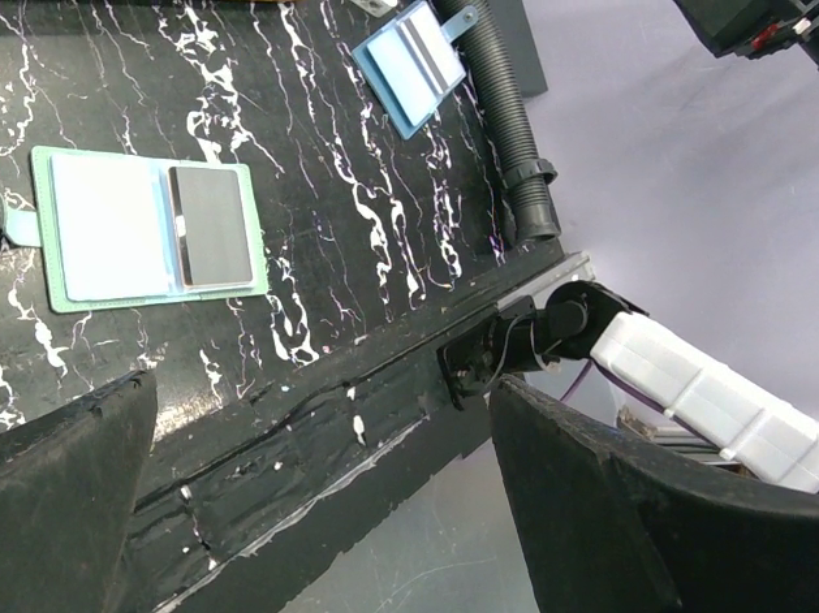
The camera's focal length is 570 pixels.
<question>To move the dark grey rectangular credit card at <207, 206> away from the middle of the image, do I slide it right or left?
A) right
B) left</question>
<answer>B)</answer>
<question>After a pan to centre the dark grey rectangular credit card at <207, 206> that goes twice as far as needed, on which side of centre does the dark grey rectangular credit card at <207, 206> end up, right or left?
A) right
B) left</question>
<answer>A)</answer>
